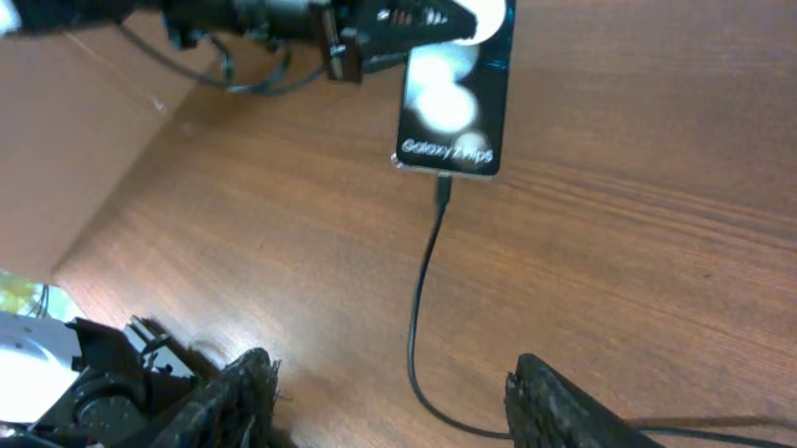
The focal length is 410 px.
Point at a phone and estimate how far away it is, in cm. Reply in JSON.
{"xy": [450, 142], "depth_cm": 27.1}
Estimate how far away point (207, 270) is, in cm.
56.1
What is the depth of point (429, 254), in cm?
41.7
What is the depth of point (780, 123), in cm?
33.1
